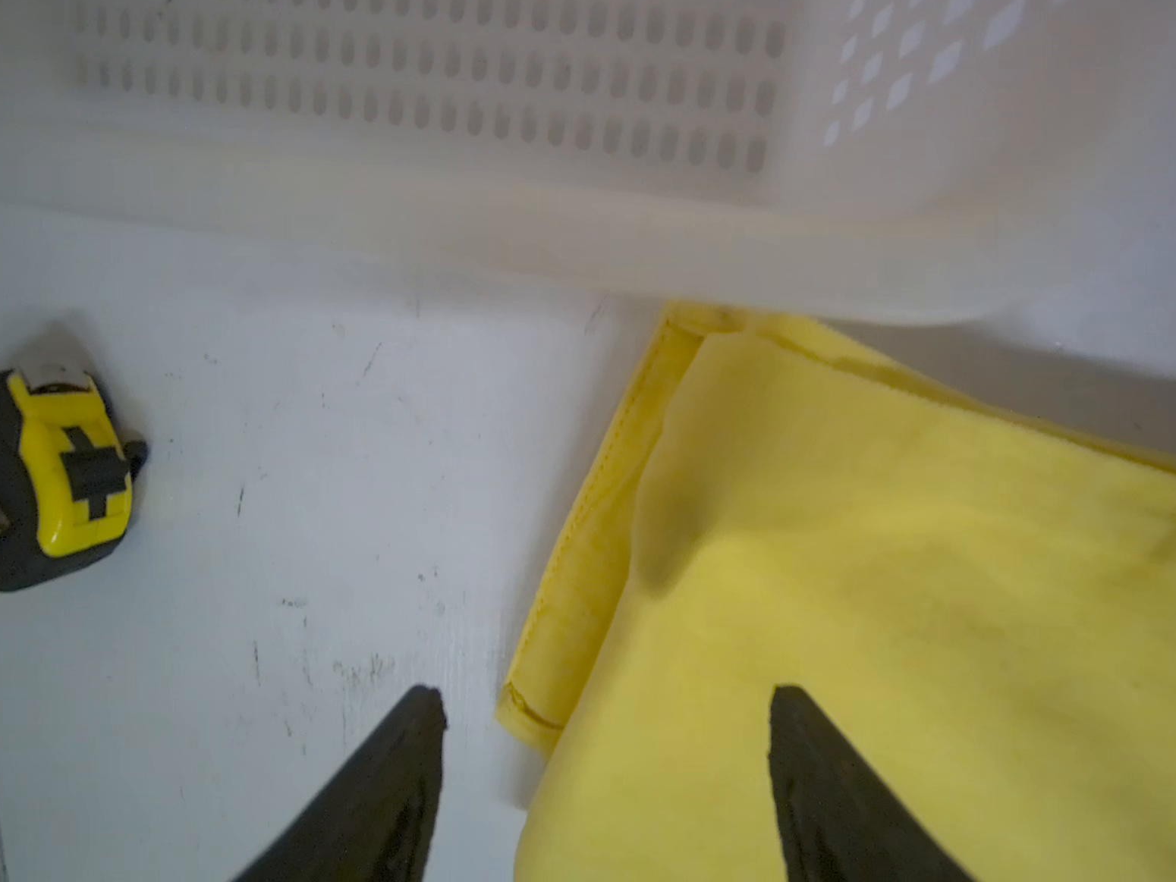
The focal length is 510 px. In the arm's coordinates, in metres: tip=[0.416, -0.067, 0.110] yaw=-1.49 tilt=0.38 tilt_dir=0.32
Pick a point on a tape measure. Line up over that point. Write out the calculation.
Tape measure: pixel (20, 466)
Where the gripper would land: (624, 572)
Gap right in the image: about -0.216 m
Gap up in the image: about 0.031 m
Image right, in the arm's axes = (cos(yaw), sin(yaw)) = (cos(-1.49), sin(-1.49)) = (0.081, -0.997)
Image up, in the arm's axes = (-sin(yaw), cos(yaw)) = (0.997, 0.081)
Move = gap right * image right + gap up * image up = -0.216 * (0.081, -0.997) + 0.031 * (0.997, 0.081) = (0.013, 0.218) m
Goal = tip + move = (0.416, -0.067) + (0.013, 0.218) = (0.429, 0.151) m
Distance to move = sqrt(0.013^2 + 0.218^2) = 0.218 m
Lined up already (within 0.02 m)? 0.218 >= 0.02, so no
